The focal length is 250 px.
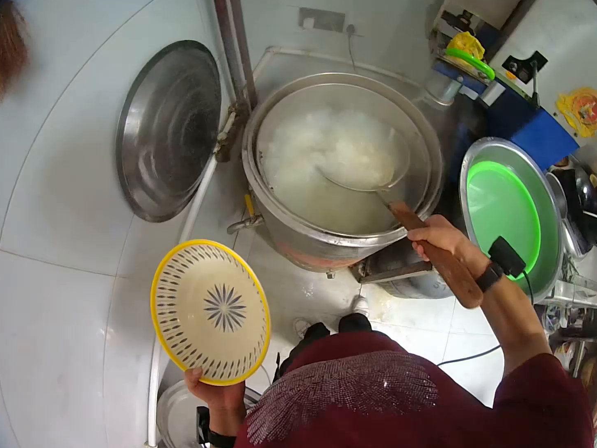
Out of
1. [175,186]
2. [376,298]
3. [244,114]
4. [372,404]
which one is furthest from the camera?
[376,298]

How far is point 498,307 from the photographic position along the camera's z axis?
260mm

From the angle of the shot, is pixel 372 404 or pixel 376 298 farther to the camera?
pixel 376 298

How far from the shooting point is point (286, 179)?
66.5 centimetres

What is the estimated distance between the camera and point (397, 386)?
0.627 ft

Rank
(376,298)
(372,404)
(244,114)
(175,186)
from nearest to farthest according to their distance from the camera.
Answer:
(372,404) < (175,186) < (244,114) < (376,298)

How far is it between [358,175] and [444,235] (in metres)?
0.345

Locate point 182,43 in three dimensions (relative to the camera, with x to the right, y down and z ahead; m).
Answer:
(-0.262, -0.404, 0.411)

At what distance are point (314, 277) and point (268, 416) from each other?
1061 mm

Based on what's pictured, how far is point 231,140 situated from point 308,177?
0.974ft

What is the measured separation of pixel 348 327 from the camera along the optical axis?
1022mm

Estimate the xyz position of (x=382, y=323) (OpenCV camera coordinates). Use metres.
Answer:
(0.428, 0.510, 1.170)

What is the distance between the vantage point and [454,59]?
0.316m

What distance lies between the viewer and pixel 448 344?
1179 millimetres

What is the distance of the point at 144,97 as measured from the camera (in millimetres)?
361

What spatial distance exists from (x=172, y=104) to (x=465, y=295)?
1.999 feet

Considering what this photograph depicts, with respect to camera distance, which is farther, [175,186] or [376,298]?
[376,298]

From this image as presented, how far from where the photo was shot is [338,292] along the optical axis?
4.124ft

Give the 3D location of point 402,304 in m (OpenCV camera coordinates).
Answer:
(0.575, 0.441, 1.265)

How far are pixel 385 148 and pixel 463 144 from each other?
0.788 ft

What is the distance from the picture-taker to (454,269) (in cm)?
30.3

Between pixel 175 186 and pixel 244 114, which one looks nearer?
pixel 175 186

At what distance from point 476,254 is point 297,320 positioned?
3.463 feet
